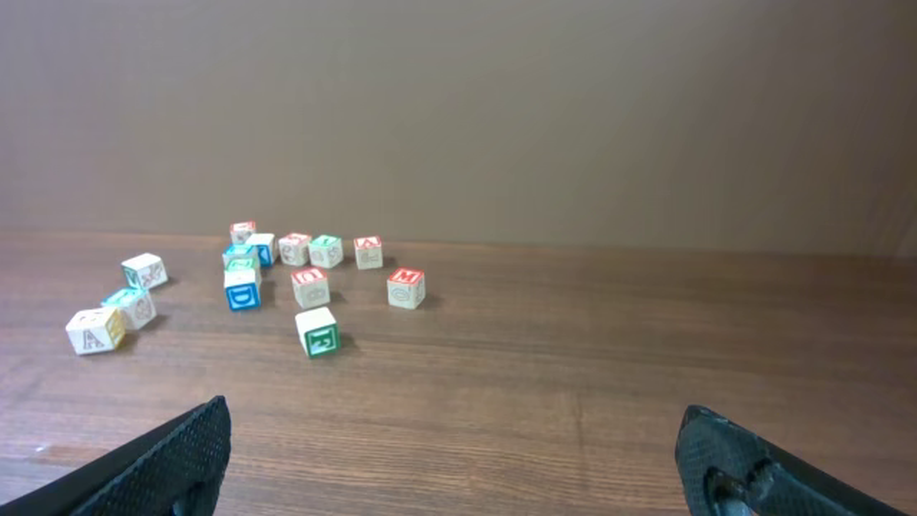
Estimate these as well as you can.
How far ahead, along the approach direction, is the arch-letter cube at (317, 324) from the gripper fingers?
I'd say 273 millimeters.

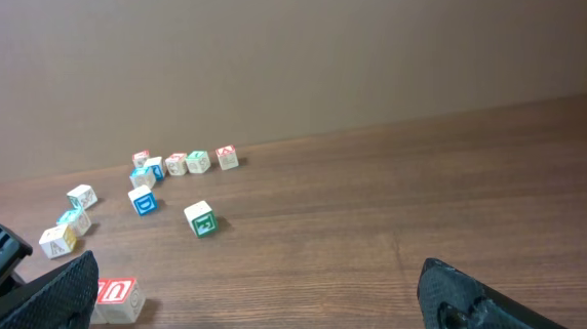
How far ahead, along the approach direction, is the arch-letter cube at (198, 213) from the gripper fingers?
I'd say 274 millimeters.

